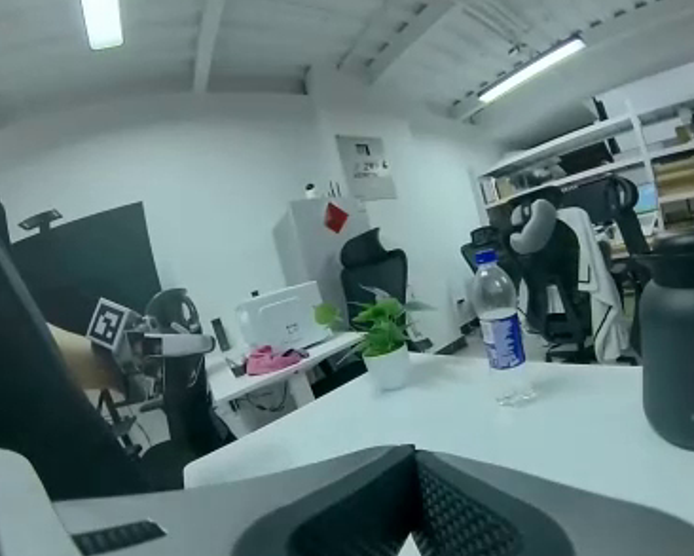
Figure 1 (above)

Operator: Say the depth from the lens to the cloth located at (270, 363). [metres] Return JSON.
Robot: {"estimate_m": 0.99}
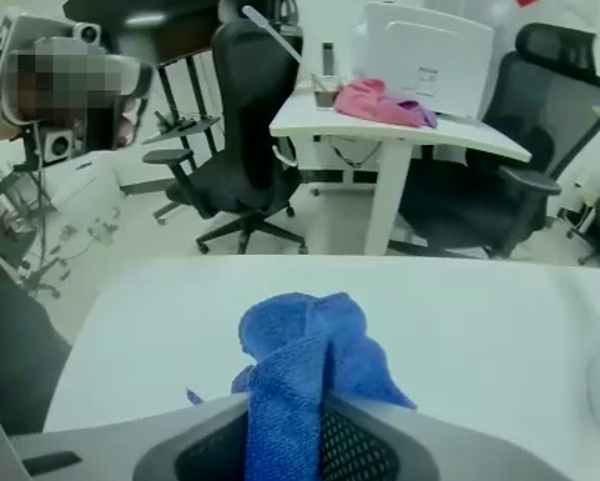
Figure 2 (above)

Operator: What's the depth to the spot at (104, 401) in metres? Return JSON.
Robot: {"estimate_m": 0.09}
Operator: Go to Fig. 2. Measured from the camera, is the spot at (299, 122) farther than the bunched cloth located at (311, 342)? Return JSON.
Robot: {"estimate": true}
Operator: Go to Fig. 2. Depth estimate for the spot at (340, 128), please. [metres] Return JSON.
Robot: {"estimate_m": 0.43}
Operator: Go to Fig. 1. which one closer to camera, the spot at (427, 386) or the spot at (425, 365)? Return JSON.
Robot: {"estimate": "spot at (427, 386)"}
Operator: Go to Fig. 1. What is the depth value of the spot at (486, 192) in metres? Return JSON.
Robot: {"estimate_m": 3.34}
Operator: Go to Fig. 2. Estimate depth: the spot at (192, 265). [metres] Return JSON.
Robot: {"estimate_m": 0.18}
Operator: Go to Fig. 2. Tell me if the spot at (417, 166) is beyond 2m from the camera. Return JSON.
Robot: {"estimate": false}
